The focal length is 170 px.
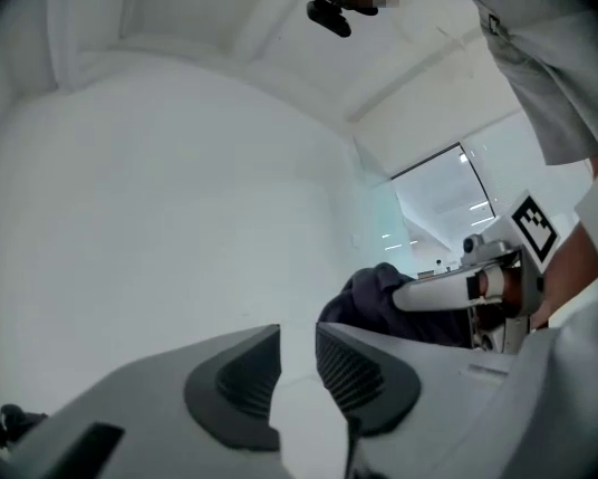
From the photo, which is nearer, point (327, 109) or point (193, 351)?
point (193, 351)

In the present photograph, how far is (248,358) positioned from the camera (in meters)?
0.070

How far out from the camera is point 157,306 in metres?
0.421

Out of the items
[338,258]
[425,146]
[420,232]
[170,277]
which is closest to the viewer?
[170,277]

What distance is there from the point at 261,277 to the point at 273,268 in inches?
2.79

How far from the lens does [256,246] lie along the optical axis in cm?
70.0

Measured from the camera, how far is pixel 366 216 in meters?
1.321

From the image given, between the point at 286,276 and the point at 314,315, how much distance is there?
23.8 cm

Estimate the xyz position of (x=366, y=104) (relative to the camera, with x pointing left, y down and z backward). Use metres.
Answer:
(-0.868, -1.719, -1.750)

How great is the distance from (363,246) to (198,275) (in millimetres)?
1030

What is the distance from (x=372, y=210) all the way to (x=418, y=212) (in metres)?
1.557

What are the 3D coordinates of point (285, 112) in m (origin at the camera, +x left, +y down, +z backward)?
(0.101, -1.009, -1.153)

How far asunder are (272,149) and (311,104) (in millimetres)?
1046

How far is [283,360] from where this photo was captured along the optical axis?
0.604 meters

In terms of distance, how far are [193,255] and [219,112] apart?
33.26 inches

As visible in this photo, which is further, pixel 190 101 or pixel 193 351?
pixel 190 101

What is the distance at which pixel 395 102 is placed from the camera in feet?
5.433

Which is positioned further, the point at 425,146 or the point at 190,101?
the point at 425,146

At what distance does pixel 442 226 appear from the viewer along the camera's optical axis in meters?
2.599

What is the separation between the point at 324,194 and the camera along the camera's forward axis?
3.529 ft

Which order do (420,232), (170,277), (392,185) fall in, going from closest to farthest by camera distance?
(170,277) → (392,185) → (420,232)

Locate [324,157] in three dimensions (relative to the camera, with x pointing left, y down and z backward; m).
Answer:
(-0.196, -0.628, -1.225)

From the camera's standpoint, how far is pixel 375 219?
1.394m
